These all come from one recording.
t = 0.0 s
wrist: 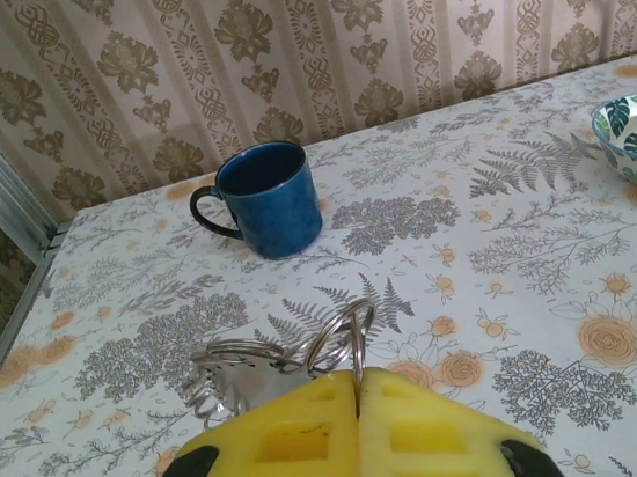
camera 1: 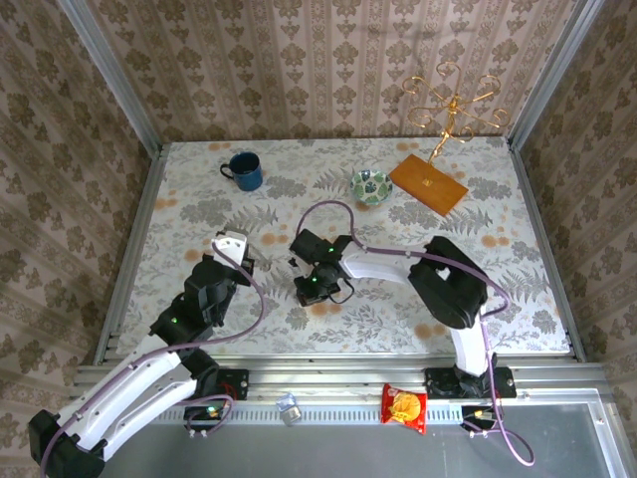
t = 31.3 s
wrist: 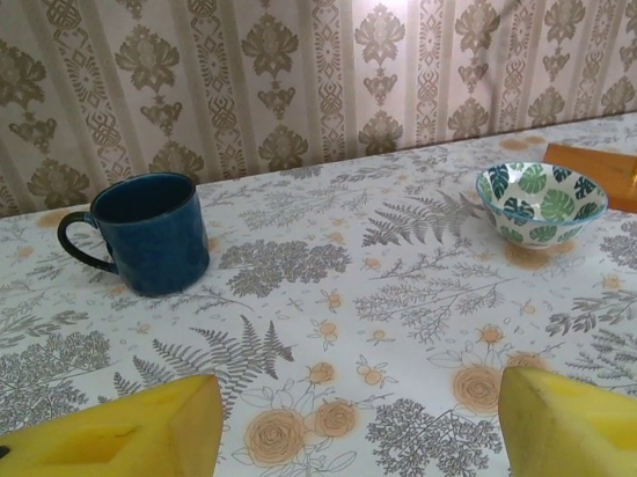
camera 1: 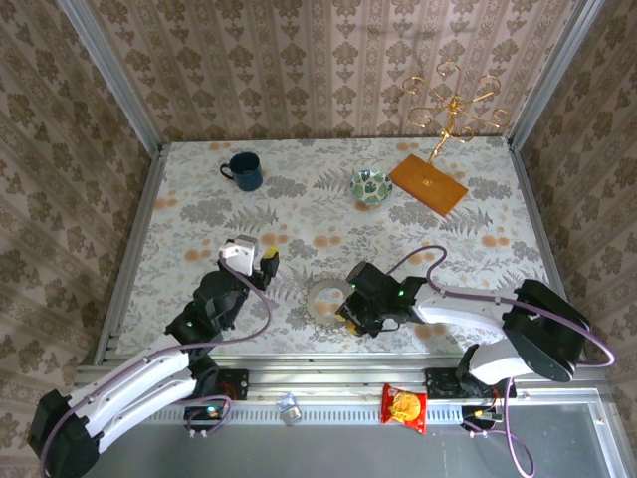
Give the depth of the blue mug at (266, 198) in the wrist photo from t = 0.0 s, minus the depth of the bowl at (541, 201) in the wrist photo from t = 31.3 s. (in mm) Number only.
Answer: -97
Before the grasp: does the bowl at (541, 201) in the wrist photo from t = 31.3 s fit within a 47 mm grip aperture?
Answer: No.
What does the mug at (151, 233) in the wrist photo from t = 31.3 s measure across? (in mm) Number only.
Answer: 119
